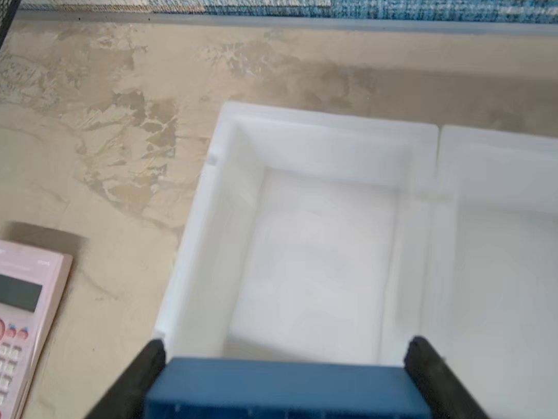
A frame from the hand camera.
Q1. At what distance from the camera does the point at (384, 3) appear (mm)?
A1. Somewhere near 291 mm.

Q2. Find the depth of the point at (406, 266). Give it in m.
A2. I'd say 0.158 m.

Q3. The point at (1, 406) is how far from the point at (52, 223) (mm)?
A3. roughly 124 mm

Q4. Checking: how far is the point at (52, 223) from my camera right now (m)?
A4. Approximately 0.304 m.

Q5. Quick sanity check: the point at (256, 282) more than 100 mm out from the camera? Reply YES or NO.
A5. YES

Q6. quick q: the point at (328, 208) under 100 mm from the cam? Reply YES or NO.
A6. NO

